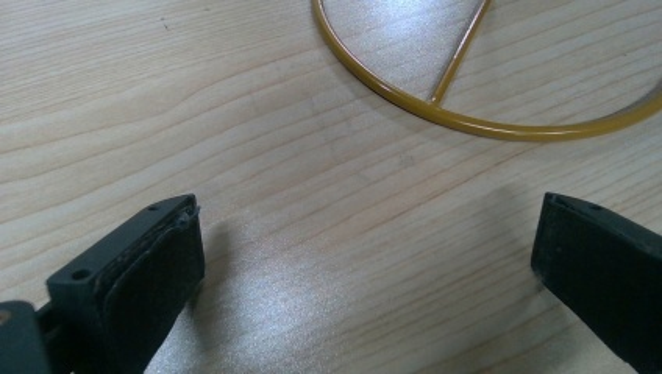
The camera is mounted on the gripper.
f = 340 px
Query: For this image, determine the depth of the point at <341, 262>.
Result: About 4.5 inches
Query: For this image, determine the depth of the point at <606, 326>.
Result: About 2.8 inches
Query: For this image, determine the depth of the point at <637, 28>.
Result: About 6.3 inches
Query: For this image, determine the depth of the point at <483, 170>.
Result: About 5.0 inches
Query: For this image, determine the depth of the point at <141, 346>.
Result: About 2.5 inches
